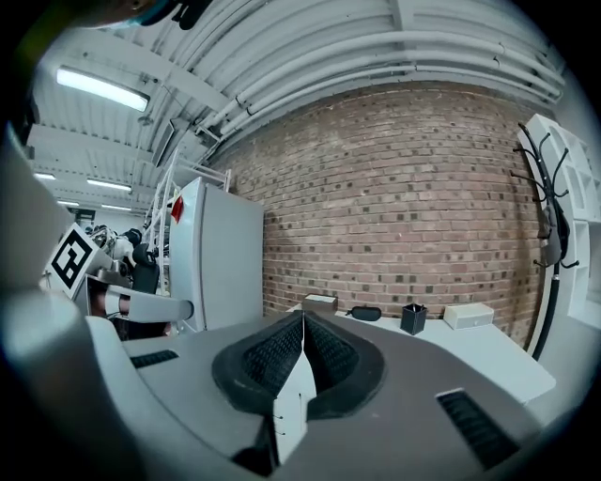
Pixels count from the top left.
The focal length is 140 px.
what depth is the spot at pixel (290, 187) at
109.2 centimeters.
what depth is the spot at pixel (179, 284) at
69.9 centimeters.
what depth is the spot at pixel (245, 147) at
144.8 centimeters.
what depth is the spot at pixel (195, 174) at
115.5 centimeters.
